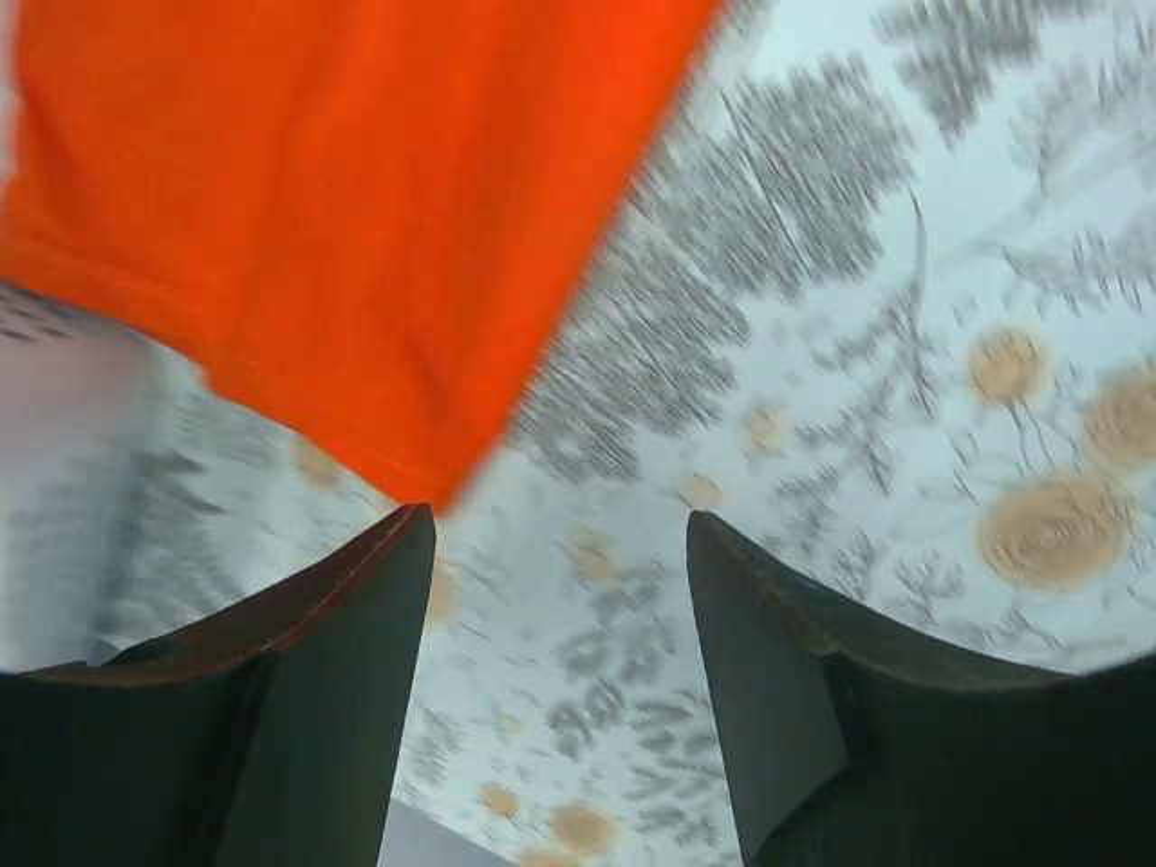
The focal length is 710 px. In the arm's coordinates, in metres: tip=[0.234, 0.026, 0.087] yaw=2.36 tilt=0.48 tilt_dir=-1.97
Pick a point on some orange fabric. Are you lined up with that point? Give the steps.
Orange fabric: pixel (347, 199)
Going straight down, the gripper lands at: (609, 391)
Error right in the picture ≈ -0.079 m
Error up in the picture ≈ 0.055 m
Picture right, in the arm's axes = (cos(yaw), sin(yaw)) = (cos(2.36), sin(2.36)) = (-0.710, 0.704)
Picture up, in the arm's axes = (-sin(yaw), cos(yaw)) = (-0.704, -0.710)
Move = error right * picture right + error up * picture up = -0.079 * (-0.710, 0.704) + 0.055 * (-0.704, -0.710) = (0.017, -0.095) m
Goal = tip + move = (0.234, 0.026) + (0.017, -0.095) = (0.251, -0.069) m
Distance to move = sqrt(0.017^2 + (-0.095)^2) = 0.097 m
Lined up (within 0.02 m)? 0.097 >= 0.02, so no
